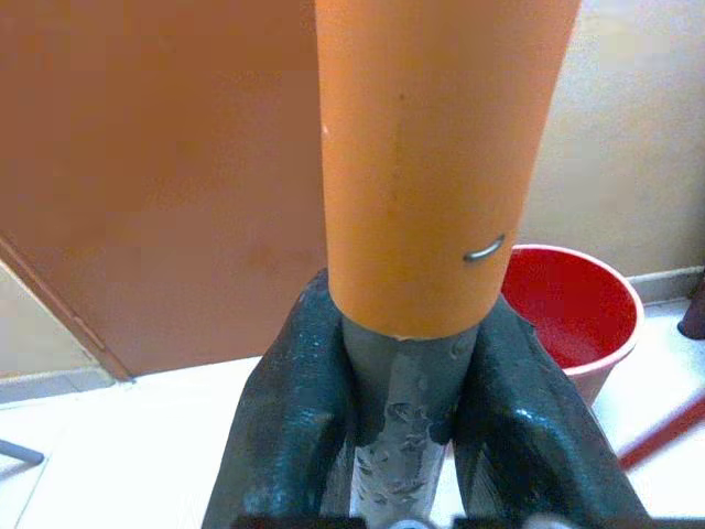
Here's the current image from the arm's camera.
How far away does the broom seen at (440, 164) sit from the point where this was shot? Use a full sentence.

The range from the camera to the broom seen at (440, 164) is 5.7cm.

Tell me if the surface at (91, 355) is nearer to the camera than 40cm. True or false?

False.

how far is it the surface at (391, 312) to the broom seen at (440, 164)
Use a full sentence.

From the surface at (391, 312) to the broom seen at (440, 164) it is 2.0cm.

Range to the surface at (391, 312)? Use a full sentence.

The camera is separated from the surface at (391, 312) by 5.9cm.

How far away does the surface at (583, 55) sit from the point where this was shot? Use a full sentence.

The camera sees the surface at (583, 55) at a depth of 65.1cm.

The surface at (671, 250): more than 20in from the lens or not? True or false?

True.

